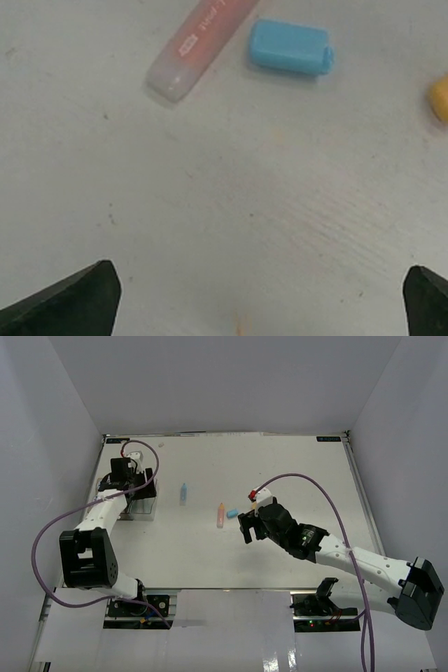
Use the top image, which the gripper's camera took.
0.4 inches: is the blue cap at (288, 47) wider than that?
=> Yep
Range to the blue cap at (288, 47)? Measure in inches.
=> 10.9 inches
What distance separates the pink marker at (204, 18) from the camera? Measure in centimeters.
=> 28.4 centimeters
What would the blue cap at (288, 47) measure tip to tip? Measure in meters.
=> 0.045 meters
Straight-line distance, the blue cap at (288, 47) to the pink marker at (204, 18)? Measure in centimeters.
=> 4.8 centimeters
